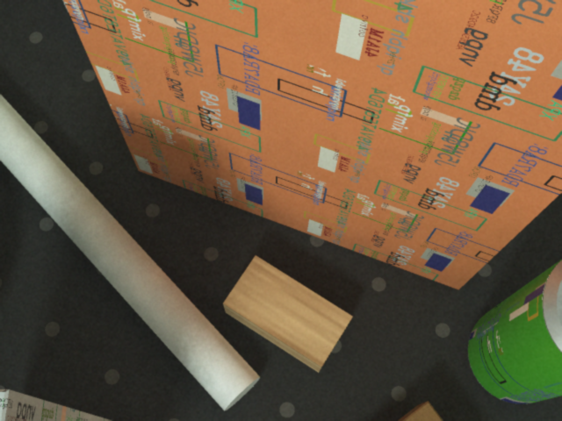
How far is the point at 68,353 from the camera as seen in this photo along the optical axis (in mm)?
436

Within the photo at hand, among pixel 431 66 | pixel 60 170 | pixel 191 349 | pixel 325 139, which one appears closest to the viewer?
pixel 431 66

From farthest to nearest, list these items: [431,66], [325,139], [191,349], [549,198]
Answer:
[191,349]
[325,139]
[549,198]
[431,66]

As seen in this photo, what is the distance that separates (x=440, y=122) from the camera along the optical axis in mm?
276

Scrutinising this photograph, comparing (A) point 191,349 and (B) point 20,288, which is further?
(B) point 20,288

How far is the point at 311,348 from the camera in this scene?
1.356 ft

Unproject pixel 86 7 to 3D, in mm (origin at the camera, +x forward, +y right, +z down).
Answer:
(296, -71, -75)

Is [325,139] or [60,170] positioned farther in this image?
[60,170]

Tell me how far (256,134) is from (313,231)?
0.377 feet

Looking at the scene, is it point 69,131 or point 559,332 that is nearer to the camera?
point 559,332

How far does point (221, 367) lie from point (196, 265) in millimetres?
67

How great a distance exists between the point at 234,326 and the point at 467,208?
6.34 inches

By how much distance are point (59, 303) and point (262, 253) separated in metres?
0.115

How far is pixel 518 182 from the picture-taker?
29.7 centimetres

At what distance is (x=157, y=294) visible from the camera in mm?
421

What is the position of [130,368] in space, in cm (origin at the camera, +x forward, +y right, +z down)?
(43.4, -8.1, 8.5)

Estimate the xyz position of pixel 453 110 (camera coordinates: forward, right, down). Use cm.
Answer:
(26.5, 5.7, -3.3)

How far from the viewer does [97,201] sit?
44.5 cm

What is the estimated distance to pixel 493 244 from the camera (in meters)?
0.364

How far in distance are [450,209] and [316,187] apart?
67 mm

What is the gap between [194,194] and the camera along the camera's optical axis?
465 mm

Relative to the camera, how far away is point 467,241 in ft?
1.225

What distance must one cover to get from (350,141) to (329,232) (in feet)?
0.422
